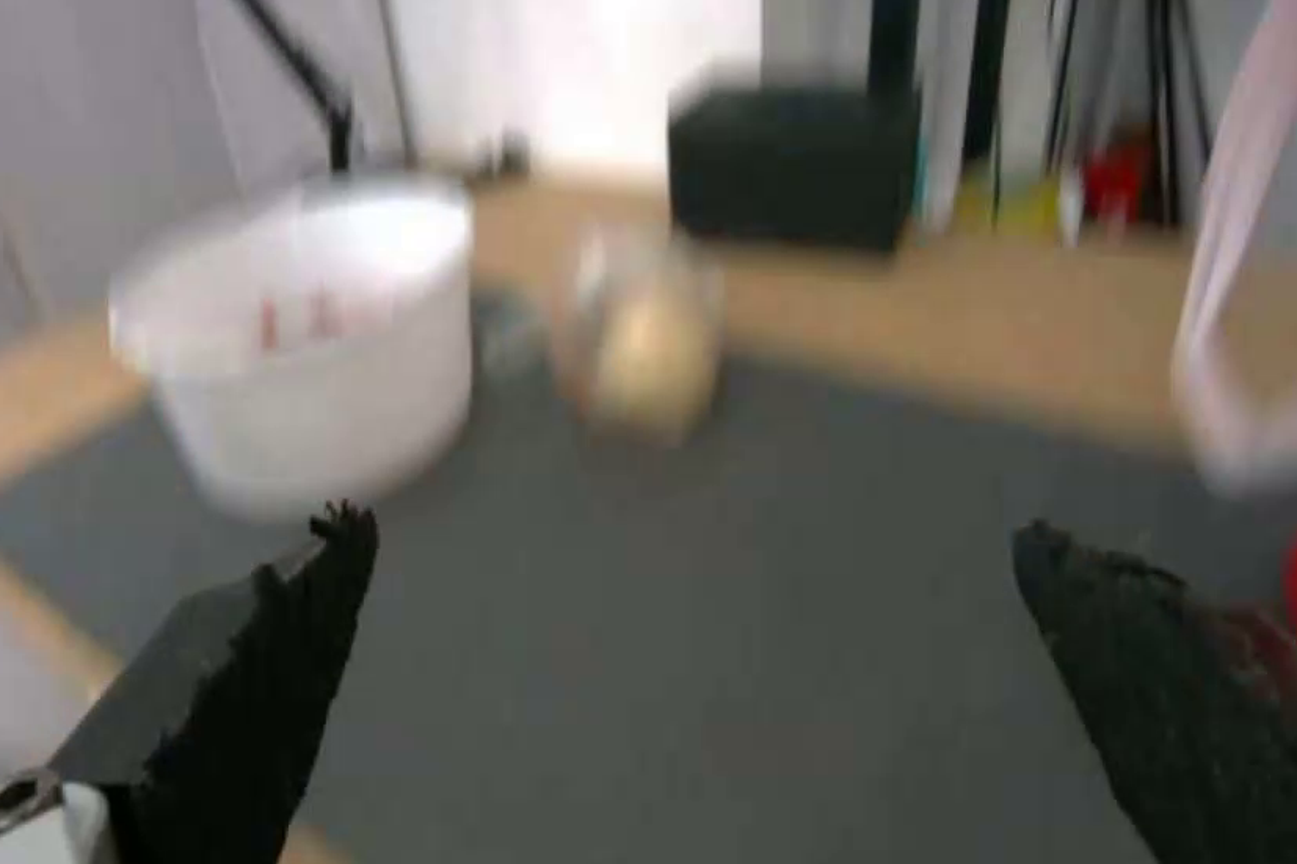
> What does the black box measure lengthwise, in cm? Roughly is fine. Digits only.
21
> For this image, determine the depth of the black box. Use cm. Roughly is fine. Digits only.
64
